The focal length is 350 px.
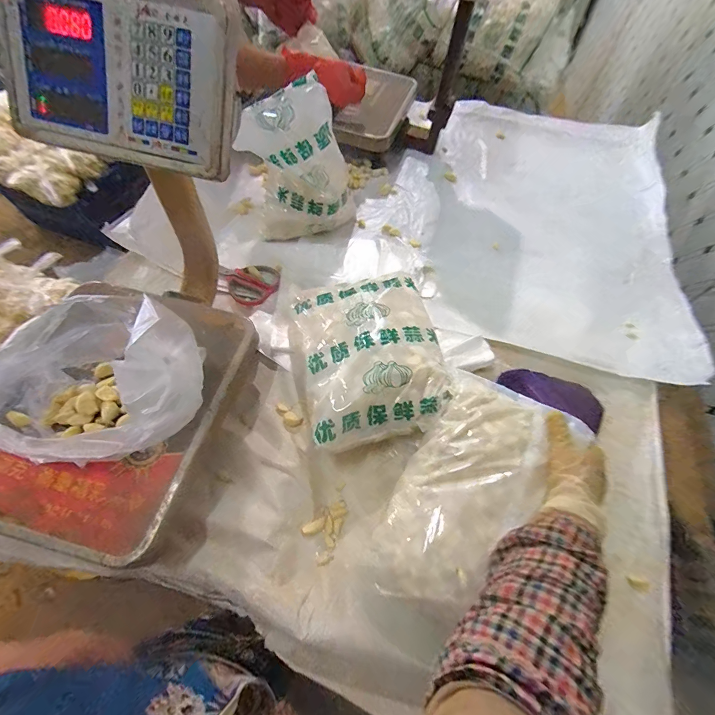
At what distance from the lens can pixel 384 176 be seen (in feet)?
2.74

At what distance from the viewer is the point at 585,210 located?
0.81 meters

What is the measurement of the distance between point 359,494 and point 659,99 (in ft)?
5.91

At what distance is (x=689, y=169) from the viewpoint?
1.05 m

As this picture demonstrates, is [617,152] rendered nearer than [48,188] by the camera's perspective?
Yes

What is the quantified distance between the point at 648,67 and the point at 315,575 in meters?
2.15

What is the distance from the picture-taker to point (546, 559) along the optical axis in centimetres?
31.6

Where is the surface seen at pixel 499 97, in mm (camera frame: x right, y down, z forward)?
(434, -796, 1079)

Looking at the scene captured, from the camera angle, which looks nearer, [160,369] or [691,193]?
[160,369]

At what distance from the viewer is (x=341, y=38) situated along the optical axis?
1.06 meters

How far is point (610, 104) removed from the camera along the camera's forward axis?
5.407ft

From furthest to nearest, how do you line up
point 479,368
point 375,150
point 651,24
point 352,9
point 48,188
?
1. point 651,24
2. point 48,188
3. point 352,9
4. point 375,150
5. point 479,368

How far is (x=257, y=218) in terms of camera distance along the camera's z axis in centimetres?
72.1

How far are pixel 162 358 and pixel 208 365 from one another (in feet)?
0.39

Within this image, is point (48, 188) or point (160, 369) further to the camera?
point (48, 188)

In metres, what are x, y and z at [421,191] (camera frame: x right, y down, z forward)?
(0.149, -0.389, 0.826)

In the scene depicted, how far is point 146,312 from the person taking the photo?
35.0 centimetres

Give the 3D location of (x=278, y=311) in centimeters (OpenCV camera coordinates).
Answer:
(-13.7, -8.0, 61.1)

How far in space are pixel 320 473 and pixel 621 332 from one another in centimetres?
59.5

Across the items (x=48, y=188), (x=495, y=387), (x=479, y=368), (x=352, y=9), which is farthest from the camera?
(x=48, y=188)

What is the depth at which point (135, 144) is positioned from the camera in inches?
14.59

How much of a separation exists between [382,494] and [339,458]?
8.0 cm

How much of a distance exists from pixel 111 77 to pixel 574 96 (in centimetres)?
262.0
